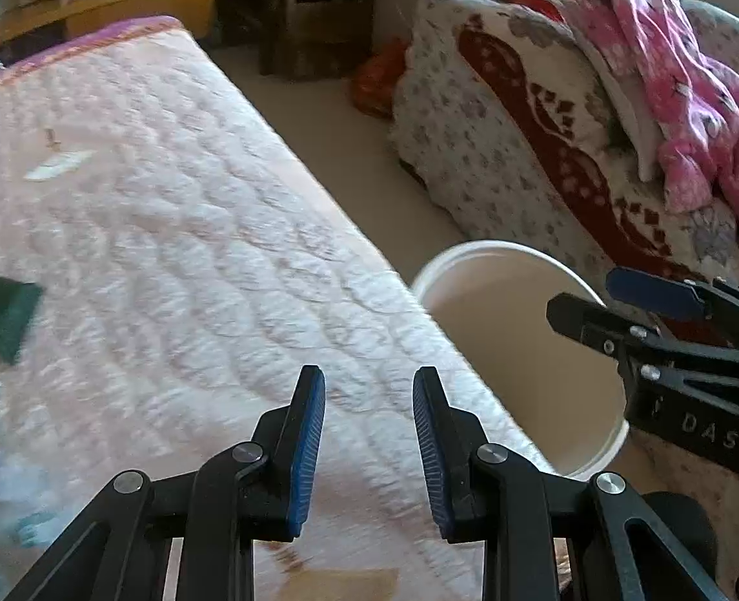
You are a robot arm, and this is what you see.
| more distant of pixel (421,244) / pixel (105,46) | Pixel (421,244). |
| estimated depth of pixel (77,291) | 20.1 centimeters. |
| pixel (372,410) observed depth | 20.2 centimeters. |
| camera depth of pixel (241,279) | 23.2 centimeters. |
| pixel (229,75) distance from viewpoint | 123.1 centimeters. |
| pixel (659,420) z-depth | 9.4 centimeters. |
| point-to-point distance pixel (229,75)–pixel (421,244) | 99.2 centimeters. |
